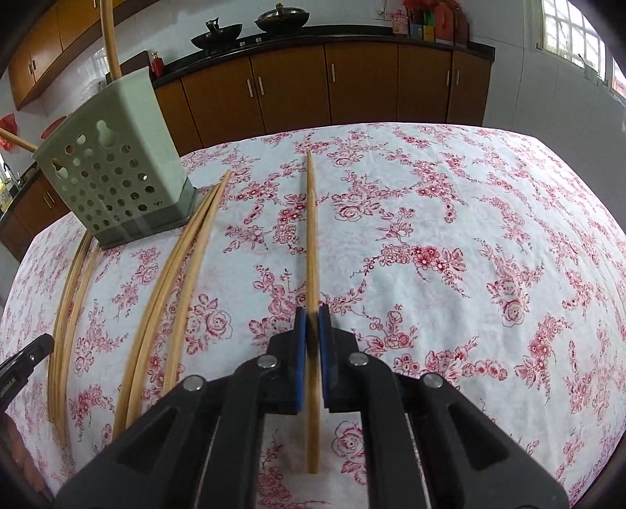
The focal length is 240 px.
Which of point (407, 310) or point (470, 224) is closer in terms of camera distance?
point (407, 310)

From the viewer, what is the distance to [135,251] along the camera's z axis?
0.181 metres

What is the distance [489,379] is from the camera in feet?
0.297

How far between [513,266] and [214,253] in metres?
0.223

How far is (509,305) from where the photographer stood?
114 mm

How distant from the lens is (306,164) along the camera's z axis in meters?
0.232

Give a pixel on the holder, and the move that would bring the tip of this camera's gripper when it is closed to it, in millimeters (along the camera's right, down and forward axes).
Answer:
(114, 168), offset (-158, -105, 3)

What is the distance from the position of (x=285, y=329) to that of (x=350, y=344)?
0.049 meters

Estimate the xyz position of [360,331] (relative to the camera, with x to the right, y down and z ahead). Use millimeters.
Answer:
(26, 40, 122)

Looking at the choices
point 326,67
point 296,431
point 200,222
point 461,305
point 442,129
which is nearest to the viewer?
point 296,431

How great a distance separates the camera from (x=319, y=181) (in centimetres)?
21.0

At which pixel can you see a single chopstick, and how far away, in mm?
[312, 235], 166 mm

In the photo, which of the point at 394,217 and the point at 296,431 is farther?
the point at 394,217

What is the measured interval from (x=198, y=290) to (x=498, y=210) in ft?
0.841

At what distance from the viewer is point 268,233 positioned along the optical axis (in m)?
0.174

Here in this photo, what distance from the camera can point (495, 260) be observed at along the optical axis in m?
0.137

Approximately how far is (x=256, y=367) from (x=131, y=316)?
0.133m

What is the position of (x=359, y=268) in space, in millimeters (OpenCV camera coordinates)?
(29, 8, 147)

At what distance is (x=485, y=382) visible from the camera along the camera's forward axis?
0.090m
